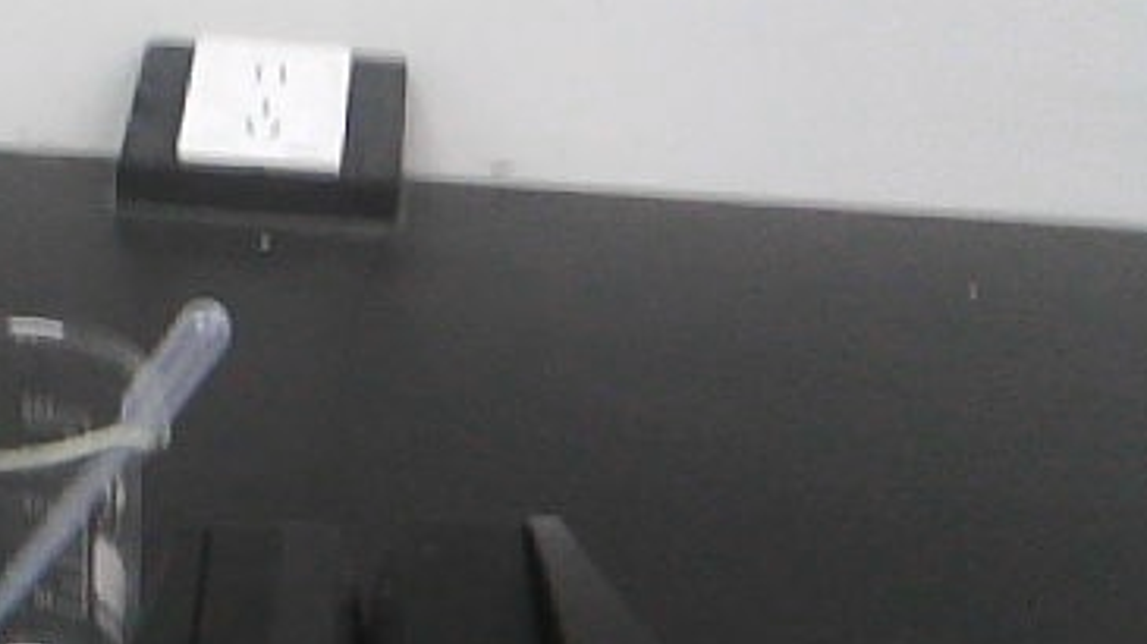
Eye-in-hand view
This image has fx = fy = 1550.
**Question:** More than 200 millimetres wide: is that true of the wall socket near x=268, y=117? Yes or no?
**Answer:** No

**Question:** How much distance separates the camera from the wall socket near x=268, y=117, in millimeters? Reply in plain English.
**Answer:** The wall socket near x=268, y=117 appears at a camera distance of 814 millimetres.

